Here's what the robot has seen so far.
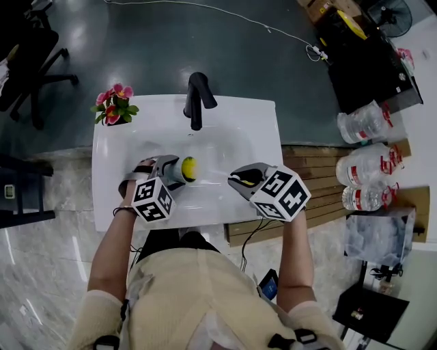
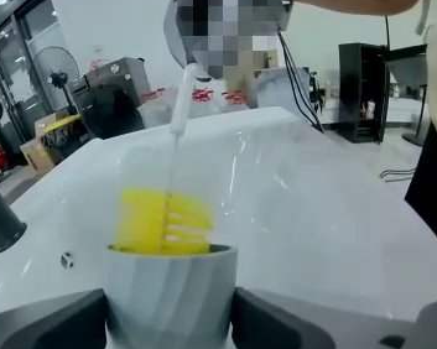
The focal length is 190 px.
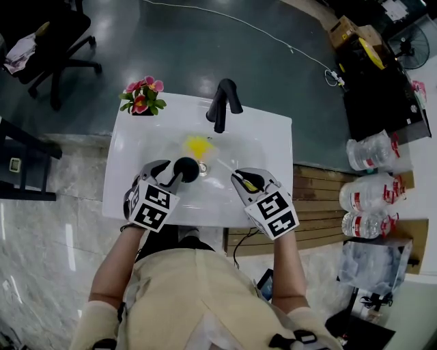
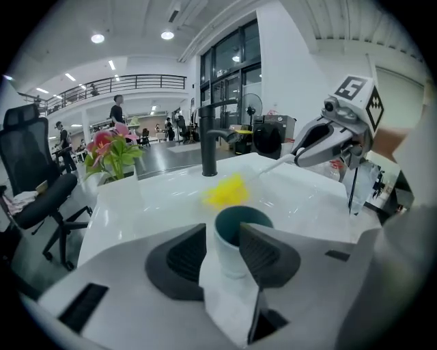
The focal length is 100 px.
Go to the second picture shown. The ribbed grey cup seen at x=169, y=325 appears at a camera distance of 0.05 m.
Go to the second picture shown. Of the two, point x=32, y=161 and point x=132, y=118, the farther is point x=32, y=161.
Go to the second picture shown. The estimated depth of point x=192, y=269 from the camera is 0.06 m.
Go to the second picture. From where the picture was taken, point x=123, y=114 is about 1.44 m away.
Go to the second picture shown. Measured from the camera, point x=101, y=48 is 1.73 m away.
